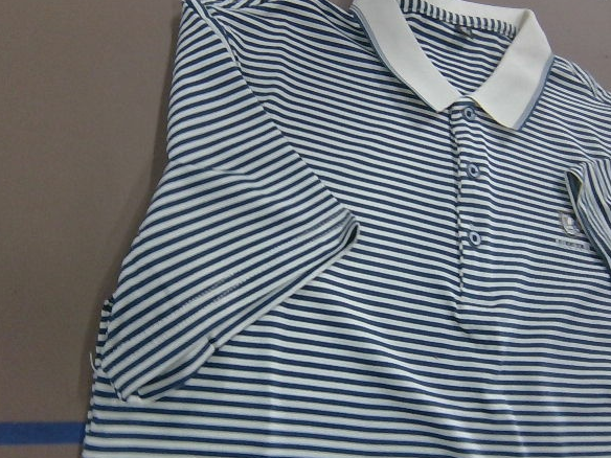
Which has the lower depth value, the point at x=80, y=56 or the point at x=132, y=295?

point at x=132, y=295

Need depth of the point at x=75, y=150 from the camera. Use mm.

272

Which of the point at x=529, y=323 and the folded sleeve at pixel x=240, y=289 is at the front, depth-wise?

folded sleeve at pixel x=240, y=289

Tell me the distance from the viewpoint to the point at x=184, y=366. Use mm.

246

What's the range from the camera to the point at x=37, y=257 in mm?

248

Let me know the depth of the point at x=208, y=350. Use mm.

252

